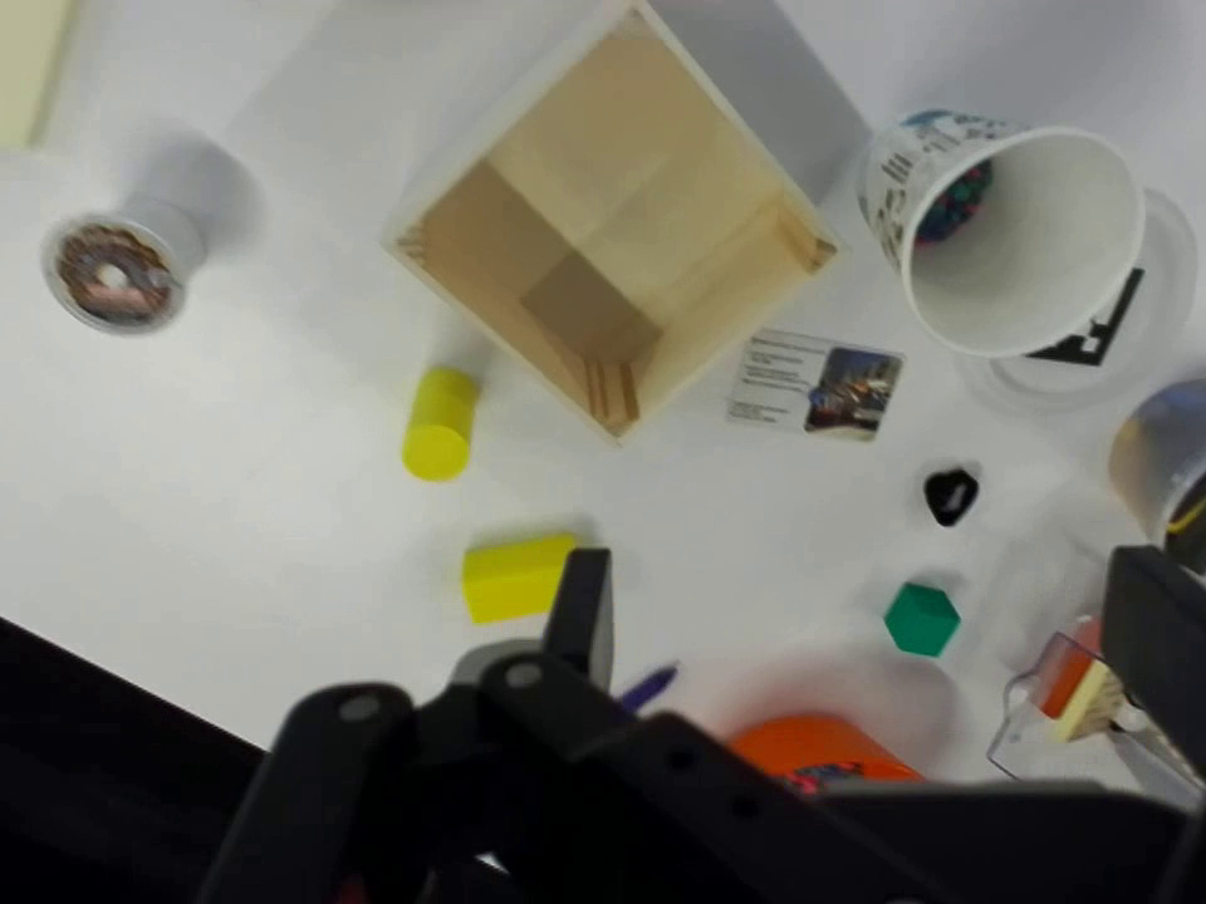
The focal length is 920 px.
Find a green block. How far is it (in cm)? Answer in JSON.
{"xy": [920, 619], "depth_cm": 53.3}
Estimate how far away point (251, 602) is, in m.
0.510
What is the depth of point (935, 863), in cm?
8.6
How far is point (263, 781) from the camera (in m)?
0.096
